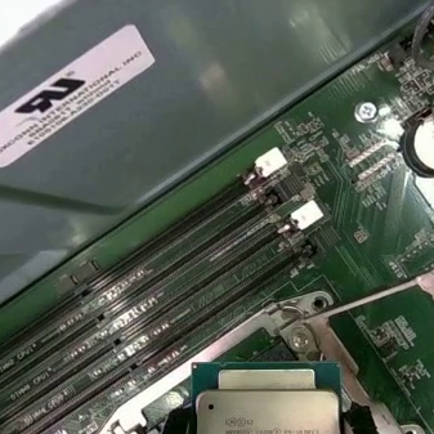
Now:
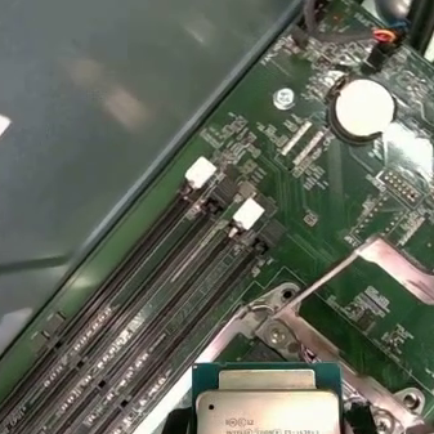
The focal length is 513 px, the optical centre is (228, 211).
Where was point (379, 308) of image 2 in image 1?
[404, 339]
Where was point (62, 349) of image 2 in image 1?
[87, 298]
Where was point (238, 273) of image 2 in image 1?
[279, 270]
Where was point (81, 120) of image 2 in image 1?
[200, 80]
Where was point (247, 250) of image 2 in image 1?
[293, 250]
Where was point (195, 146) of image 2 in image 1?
[266, 135]
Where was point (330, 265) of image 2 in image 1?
[374, 285]
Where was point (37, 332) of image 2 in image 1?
[66, 275]
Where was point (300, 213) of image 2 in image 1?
[352, 227]
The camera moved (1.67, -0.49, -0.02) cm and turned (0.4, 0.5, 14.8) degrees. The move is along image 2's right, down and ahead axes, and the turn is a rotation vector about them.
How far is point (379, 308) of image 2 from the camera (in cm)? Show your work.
Match in image 1: (404, 339)
Lens distortion: small
Without the rotation = (404, 339) rotated by (-0.4, -0.5, -14.8) degrees = (427, 294)
Shift in x = 427 - 379 = 48 px
Pixels from centre = 427 - 228 = 199 px
Depth = (focal length · move right - pixels from centre · move ahead) / shift = (513 · 1.67 - 199 · (-0.02)) / 48 = (856.71 - (-3.98)) / 48 = 860.69 / 48 = 17.9 cm
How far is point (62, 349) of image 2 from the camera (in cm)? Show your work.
Match in image 1: (87, 298)
Lens distortion: small
Without the rotation = (87, 298) rotated by (-0.4, -0.5, -14.8) degrees = (110, 336)
Shift in x = 110 - 62 = 48 px
Pixels from centre = 110 - 228 = -118 px
Depth = (focal length · move right - pixels from centre · move ahead) / shift = (513 · 1.67 - (-118) · (-0.02)) / 48 = (856.71 - 2.36) / 48 = 854.35 / 48 = 17.8 cm
